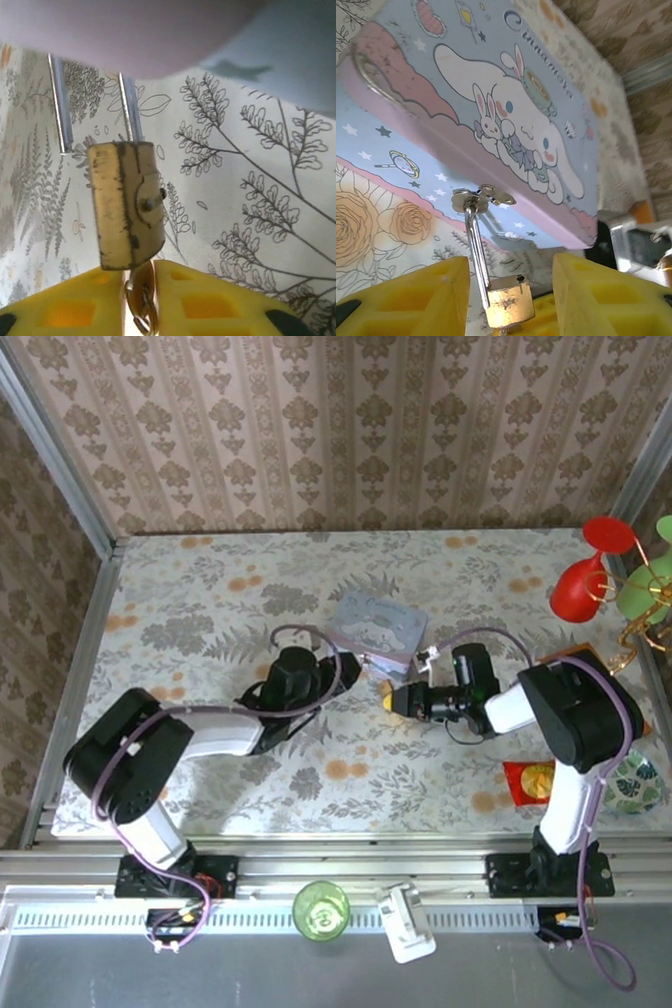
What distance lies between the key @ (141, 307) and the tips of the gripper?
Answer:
roughly 1.1 centimeters
